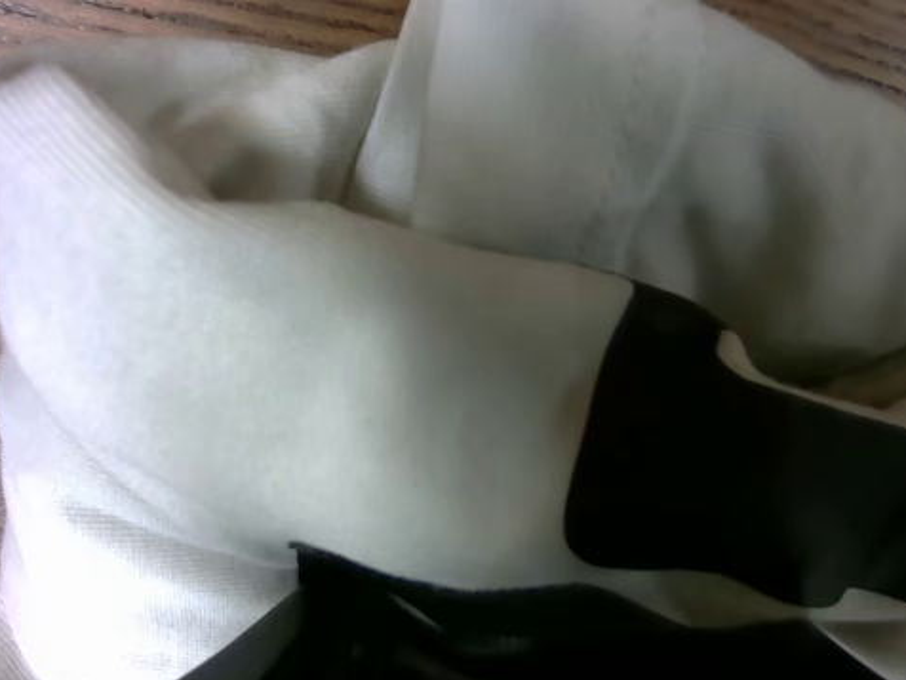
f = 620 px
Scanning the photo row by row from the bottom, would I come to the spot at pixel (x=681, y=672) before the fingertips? Yes.
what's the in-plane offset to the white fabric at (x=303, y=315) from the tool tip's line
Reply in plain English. The offset is 18 millimetres left and 52 millimetres up.
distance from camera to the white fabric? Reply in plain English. The depth is 51 millimetres.
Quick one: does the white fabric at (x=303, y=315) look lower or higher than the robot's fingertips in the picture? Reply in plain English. The white fabric at (x=303, y=315) is higher in the picture.
